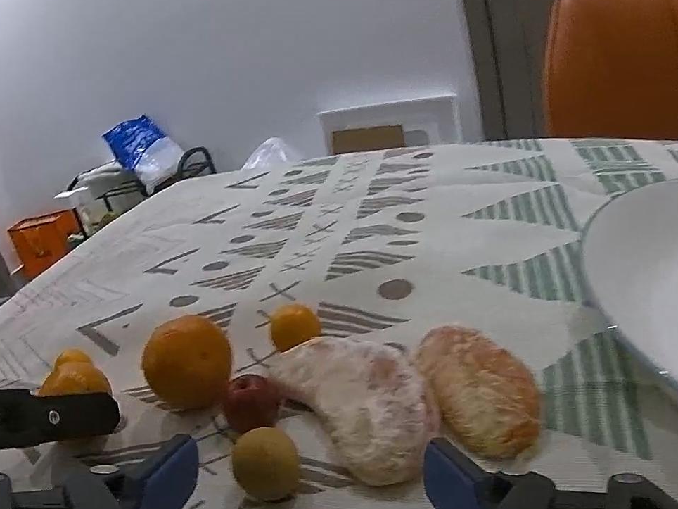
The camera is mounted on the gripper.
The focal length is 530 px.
> Tell me the distance between the small red fruit at <252, 402> and the small yellow-green fruit at <264, 456>. In centimeters, please.
3.5
> the small yellow-green fruit at <264, 456> how wide
In centimeters, please.
2.4
> Identify whichever of the small yellow-green fruit at <264, 456> and the small red fruit at <252, 402> lies farther from the camera.
small red fruit
